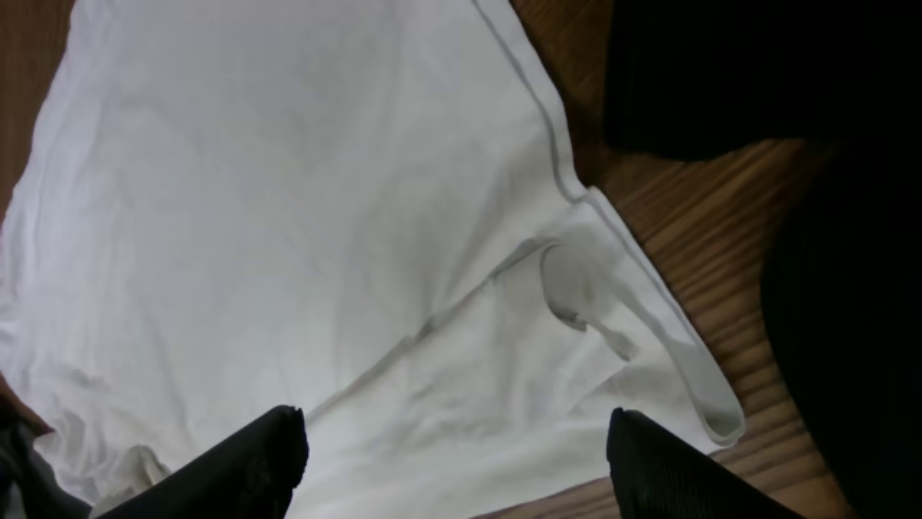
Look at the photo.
- Compute the distance along the gripper's forward axis from the finger tips to the white cloth near (298, 167). Answer in centimeters.
- 14.5 cm ahead.
- Q: in the gripper's own frame, how should the end effector translate to align with the white cloth near (298, 167) (centimeters)?
- Translate 7.5 cm left and 1.9 cm up.
